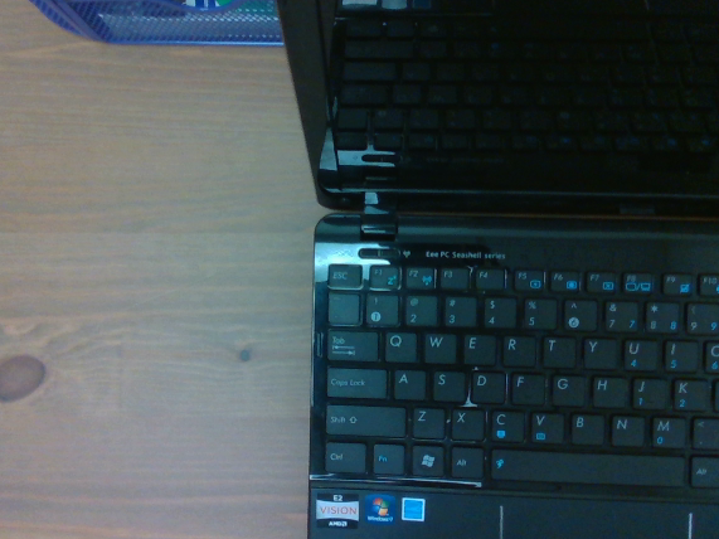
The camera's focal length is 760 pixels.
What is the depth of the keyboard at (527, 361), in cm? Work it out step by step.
Actual size: about 11.4 cm
Edge pixels: (525, 489), (531, 224)
Size in the image = sqrt((531 - 525)^2 + (489 - 224)^2) = 265 px
Depth = focal length * actual size / size in the image = 760 * 11.4 / 265 = 32.7 cm
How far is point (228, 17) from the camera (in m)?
0.358
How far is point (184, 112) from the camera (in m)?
0.380
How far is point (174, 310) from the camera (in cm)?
37.4
